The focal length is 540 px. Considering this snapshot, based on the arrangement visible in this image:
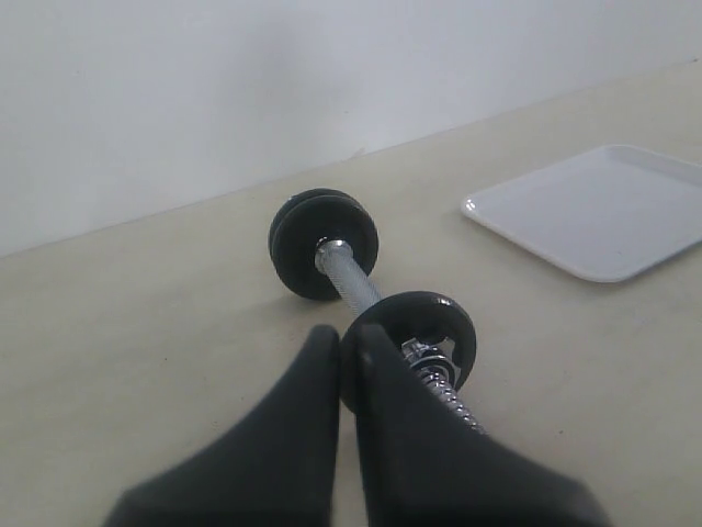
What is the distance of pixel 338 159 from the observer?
2.422 feet

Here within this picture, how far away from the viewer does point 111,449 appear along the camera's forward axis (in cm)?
35.2

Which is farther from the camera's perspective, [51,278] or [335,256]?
[51,278]

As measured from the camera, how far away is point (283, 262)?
41.7cm

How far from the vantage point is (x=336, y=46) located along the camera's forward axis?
664mm

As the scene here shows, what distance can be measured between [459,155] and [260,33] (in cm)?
28.8

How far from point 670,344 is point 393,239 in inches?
9.87

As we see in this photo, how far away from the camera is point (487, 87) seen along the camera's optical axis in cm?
77.8

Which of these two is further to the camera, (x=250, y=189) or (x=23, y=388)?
(x=250, y=189)

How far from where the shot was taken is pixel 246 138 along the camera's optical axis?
26.60 inches

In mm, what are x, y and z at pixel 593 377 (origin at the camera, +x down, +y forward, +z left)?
(91, 359, -161)

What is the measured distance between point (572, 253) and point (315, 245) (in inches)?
9.03

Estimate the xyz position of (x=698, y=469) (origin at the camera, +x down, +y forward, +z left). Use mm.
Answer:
(125, 294, -189)

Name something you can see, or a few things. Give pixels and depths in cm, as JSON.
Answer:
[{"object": "tray", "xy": [598, 208], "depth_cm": 54.1}, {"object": "bar", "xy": [357, 279], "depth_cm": 36.4}]

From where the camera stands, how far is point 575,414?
13.14 inches

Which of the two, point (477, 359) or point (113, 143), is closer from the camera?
point (477, 359)

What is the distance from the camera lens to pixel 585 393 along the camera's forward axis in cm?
34.8

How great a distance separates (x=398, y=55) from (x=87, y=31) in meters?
0.36
